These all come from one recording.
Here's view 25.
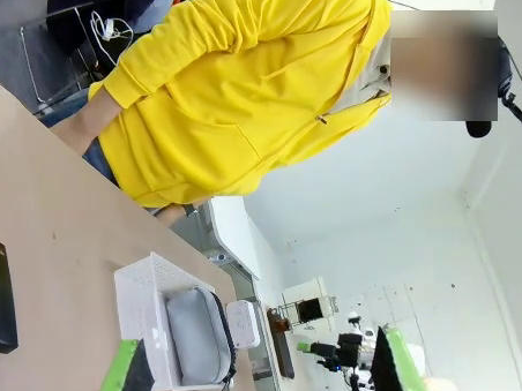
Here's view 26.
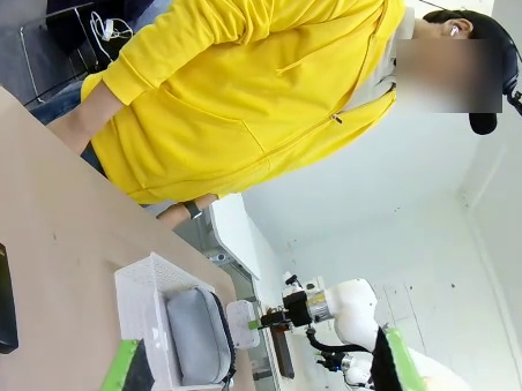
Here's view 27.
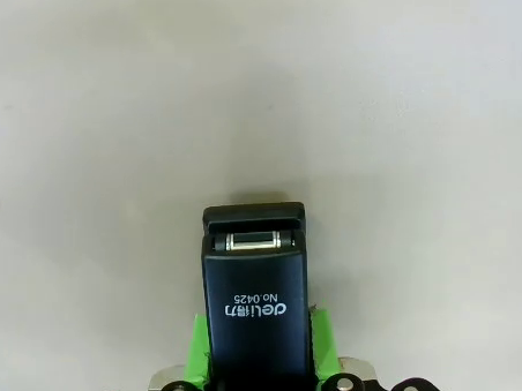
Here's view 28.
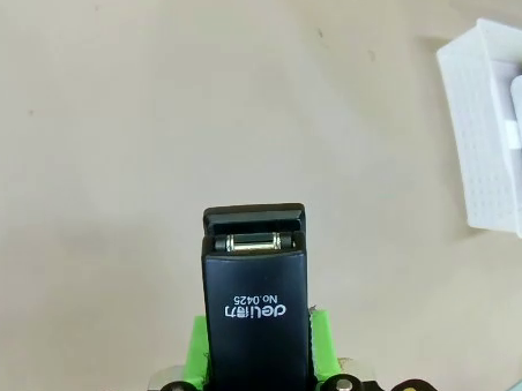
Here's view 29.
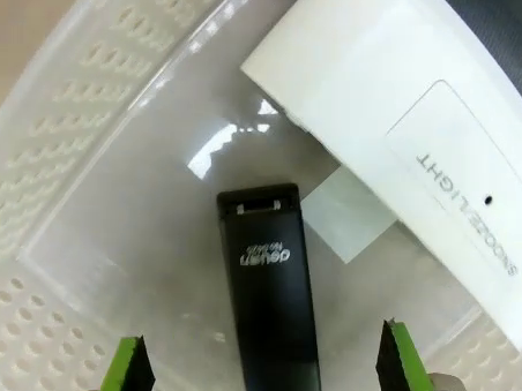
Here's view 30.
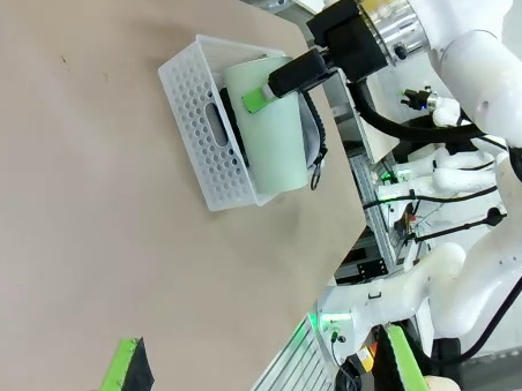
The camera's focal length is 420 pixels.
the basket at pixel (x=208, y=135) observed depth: 0.49 m
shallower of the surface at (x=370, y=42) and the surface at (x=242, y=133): the surface at (x=370, y=42)
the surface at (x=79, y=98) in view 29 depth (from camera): 0.12 m
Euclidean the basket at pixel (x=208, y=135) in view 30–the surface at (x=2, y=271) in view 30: 0.29 m
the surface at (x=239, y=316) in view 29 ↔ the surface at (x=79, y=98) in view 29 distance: 0.10 m
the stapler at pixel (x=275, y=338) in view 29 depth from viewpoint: 0.15 m
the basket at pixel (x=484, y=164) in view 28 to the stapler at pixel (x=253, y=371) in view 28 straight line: 0.37 m
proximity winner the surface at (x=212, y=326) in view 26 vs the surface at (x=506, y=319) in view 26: the surface at (x=212, y=326) in view 26
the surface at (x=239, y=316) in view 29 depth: 0.15 m
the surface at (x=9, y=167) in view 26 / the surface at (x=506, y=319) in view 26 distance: 3.51 m
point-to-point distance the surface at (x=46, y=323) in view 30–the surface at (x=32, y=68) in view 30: 0.23 m
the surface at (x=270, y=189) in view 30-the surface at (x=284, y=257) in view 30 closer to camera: the surface at (x=270, y=189) in view 30
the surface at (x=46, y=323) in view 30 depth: 0.29 m
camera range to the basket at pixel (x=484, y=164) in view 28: 0.38 m
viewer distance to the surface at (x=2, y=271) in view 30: 0.27 m
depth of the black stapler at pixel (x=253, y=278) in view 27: 0.11 m
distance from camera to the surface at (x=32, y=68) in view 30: 0.33 m
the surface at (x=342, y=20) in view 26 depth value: 0.70 m
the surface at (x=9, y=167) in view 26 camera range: 0.45 m
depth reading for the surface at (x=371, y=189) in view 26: 3.37 m
